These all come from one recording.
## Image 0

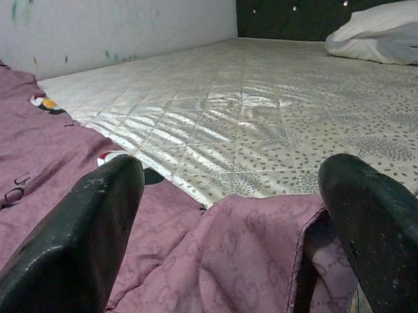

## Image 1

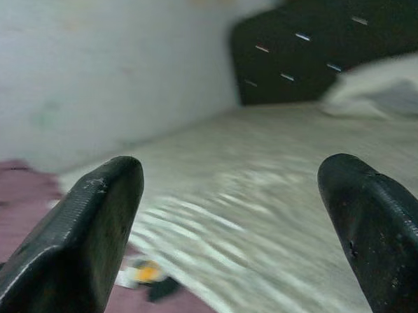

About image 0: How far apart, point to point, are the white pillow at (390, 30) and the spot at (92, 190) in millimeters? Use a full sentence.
The distance of the white pillow at (390, 30) from the spot at (92, 190) is about 1160 mm.
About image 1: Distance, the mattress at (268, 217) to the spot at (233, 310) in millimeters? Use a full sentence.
Taking depth into account, the mattress at (268, 217) and the spot at (233, 310) are 215 mm apart.
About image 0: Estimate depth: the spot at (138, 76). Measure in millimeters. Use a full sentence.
The spot at (138, 76) appears at a camera distance of 1096 mm.
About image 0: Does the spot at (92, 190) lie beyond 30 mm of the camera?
yes
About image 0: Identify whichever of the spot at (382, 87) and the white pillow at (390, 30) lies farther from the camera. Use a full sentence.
Comparing the white pillow at (390, 30) and the spot at (382, 87), the more distant object is the white pillow at (390, 30).
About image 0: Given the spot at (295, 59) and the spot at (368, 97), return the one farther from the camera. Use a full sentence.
Given the spot at (295, 59) and the spot at (368, 97), the farther one from the lens is the spot at (295, 59).
